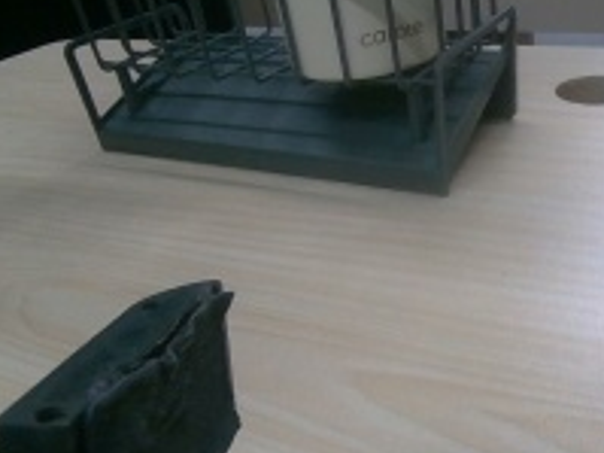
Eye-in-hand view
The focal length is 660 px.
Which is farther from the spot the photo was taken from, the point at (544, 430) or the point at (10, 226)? point at (10, 226)
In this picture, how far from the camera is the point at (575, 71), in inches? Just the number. 16.1
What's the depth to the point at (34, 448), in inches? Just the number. 2.6
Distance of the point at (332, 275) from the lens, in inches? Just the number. 10.2
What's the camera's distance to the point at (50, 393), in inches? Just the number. 2.8
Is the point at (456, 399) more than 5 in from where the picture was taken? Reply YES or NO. YES
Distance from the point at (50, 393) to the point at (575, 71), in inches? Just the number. 16.1
